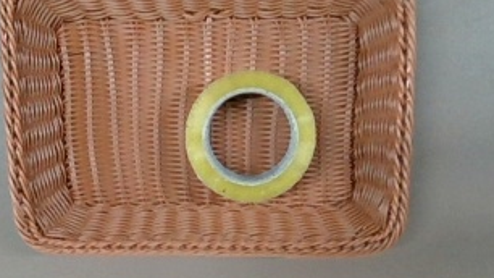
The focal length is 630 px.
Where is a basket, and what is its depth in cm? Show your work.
Position in the image: (44, 126)
Endpoints: (5, 109), (412, 109)
Size in pixels = 412 − 5 = 407 px
Real size ≈ 34.7 cm
Depth = focal length × real size ÷ size in pixels = 630 × 34.7 ÷ 407 = 53.7 cm
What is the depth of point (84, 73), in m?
0.585
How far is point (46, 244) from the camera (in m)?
0.564
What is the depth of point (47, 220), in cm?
57.4
